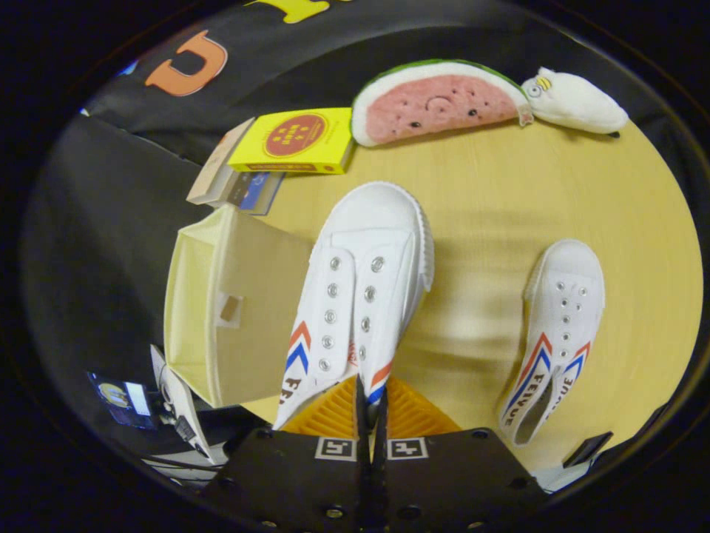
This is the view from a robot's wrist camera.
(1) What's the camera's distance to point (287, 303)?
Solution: approx. 0.322 m
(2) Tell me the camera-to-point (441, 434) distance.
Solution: approx. 0.060 m
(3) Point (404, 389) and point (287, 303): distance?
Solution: approx. 0.245 m
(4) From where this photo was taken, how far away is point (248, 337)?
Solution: approx. 0.255 m
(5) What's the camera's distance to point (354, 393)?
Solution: approx. 0.108 m
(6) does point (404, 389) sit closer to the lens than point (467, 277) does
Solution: yes
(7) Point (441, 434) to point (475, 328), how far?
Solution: approx. 0.210 m
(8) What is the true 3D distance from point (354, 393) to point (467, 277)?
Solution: approx. 0.214 m
